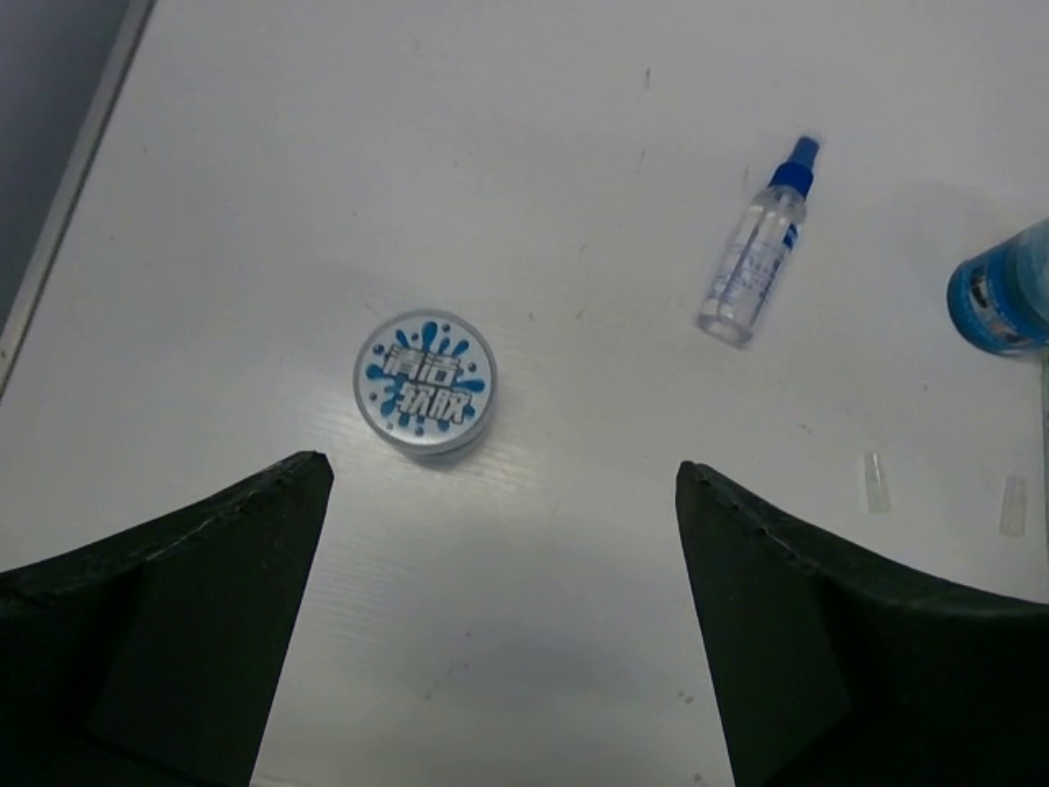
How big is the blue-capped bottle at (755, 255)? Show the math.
Real size: about 13.0 cm
Edges: (718, 337), (810, 137)
Apparent size = sqrt((810 - 718)^2 + (337 - 137)^2) = 220 px
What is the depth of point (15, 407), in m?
0.337
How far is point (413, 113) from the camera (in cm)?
37.9
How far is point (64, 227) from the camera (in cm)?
35.9
